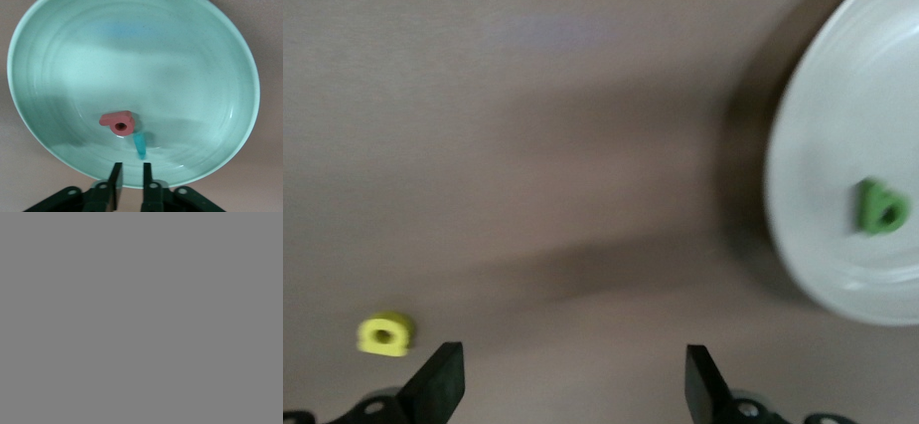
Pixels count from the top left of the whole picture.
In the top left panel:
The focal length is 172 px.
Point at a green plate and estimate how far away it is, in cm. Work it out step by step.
Location: (186, 66)
Edges: (11, 94), (259, 94)
Size in pixels = 259 - 11 = 248 px
Real size ≈ 18.9 cm
Distance from the camera = focal length * real size / size in pixels = 172 * 18.9 / 248 = 13.1 cm
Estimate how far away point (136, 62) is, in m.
0.14
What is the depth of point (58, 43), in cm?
13.0
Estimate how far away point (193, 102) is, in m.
0.15
